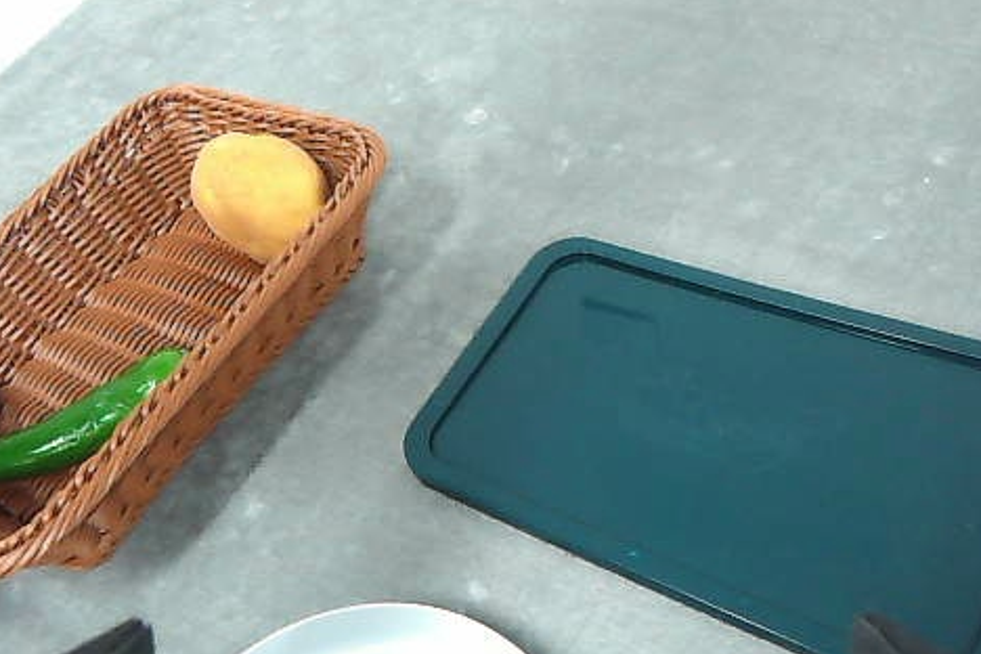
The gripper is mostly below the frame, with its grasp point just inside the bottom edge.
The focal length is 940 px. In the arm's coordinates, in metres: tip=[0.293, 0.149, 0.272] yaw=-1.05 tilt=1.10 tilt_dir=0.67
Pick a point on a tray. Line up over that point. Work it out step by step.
Tray: pixel (793, 464)
Spot straight below the gripper: below the picture
Gap right in the picture ≈ 0.065 m
Gap up in the picture ≈ 0.188 m
Picture right, in the arm's axes = (cos(yaw), sin(yaw)) = (cos(-1.05), sin(-1.05)) = (0.498, -0.867)
Picture up, in the arm's axes = (-sin(yaw), cos(yaw)) = (0.867, 0.498)
Move = gap right × picture right + gap up × picture up = 0.065 × (0.498, -0.867) + 0.188 × (0.867, 0.498) = (0.195, 0.037) m
Target = tip + move = (0.293, 0.149) + (0.195, 0.037) = (0.488, 0.186) m
Length of the move = √(0.195² + 0.037²) = 0.198 m
Lined up to begin with (within 0.02 m)? 0.198 ≥ 0.02, so no
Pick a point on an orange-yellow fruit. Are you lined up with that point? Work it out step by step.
Orange-yellow fruit: pixel (258, 187)
Spot straight below the gripper: below the picture
Gap right in the picture ≈ -0.170 m
Gap up in the picture ≈ 0.351 m
Picture right, in the arm's axes = (cos(yaw), sin(yaw)) = (cos(-1.05), sin(-1.05)) = (0.498, -0.867)
Picture up, in the arm's axes = (-sin(yaw), cos(yaw)) = (0.867, 0.498)
Move = gap right × picture right + gap up × picture up = -0.170 × (0.498, -0.867) + 0.351 × (0.867, 0.498) = (0.220, 0.322) m
Target = tip + move = (0.293, 0.149) + (0.220, 0.322) = (0.513, 0.471) m
Length of the move = √(0.220² + 0.322²) = 0.390 m
Lined up (within 0.02 m)? 0.390 ≥ 0.02, so no
